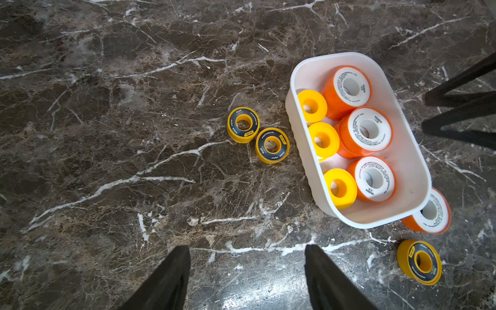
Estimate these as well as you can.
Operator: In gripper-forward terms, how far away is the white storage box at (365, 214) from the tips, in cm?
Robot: approx. 12.7 centimetres
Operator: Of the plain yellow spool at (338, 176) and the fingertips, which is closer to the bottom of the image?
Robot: the fingertips
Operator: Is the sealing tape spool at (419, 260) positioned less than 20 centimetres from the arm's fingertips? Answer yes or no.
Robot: no
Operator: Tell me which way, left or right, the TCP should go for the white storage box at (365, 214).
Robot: right
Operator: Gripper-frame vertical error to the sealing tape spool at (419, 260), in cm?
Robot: down: 17.1 centimetres
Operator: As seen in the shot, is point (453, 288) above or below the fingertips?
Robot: below
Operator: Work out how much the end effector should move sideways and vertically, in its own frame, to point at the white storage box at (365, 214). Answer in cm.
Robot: right: 17.6 centimetres / down: 10.0 centimetres
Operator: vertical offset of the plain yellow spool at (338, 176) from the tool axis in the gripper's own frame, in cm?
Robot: down: 6.4 centimetres
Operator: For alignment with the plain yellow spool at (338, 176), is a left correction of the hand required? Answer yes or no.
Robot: no
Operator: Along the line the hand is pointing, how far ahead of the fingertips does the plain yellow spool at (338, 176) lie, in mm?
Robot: approx. 168 millimetres
